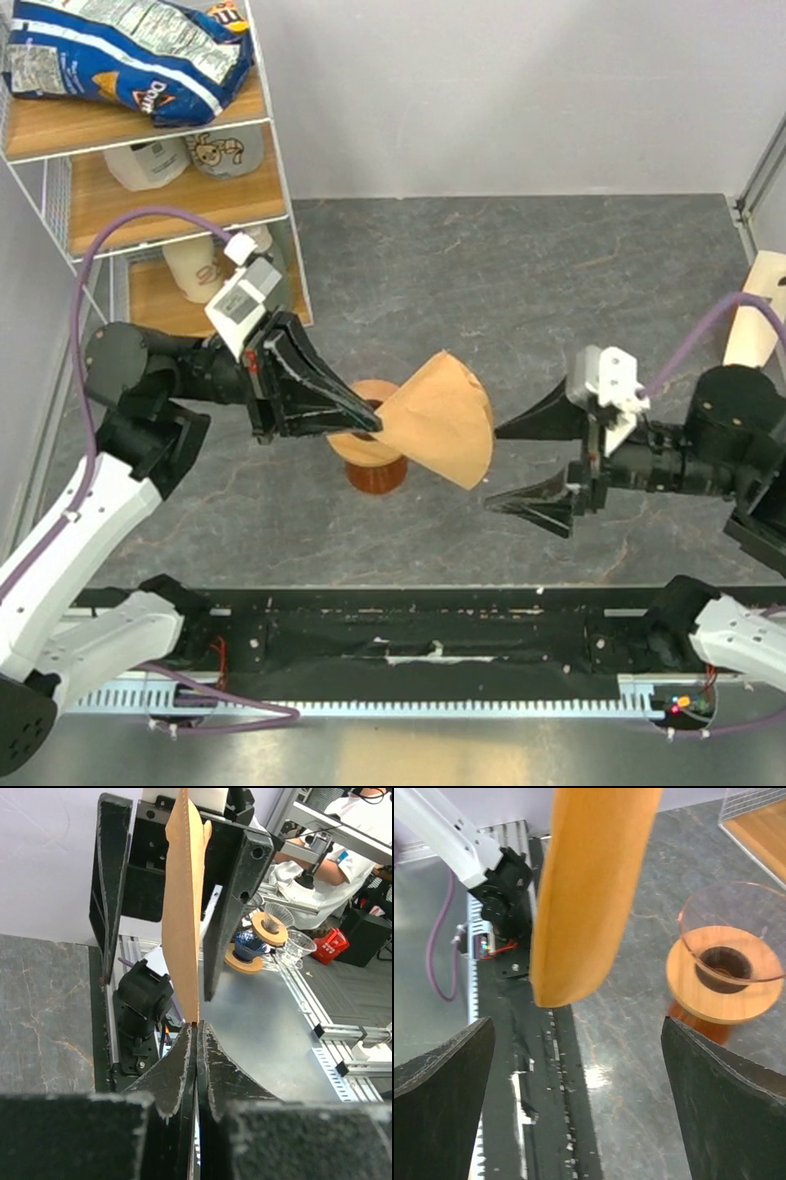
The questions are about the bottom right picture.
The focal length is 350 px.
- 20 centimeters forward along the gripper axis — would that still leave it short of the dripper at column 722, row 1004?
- no
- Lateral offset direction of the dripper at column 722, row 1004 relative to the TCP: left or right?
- right
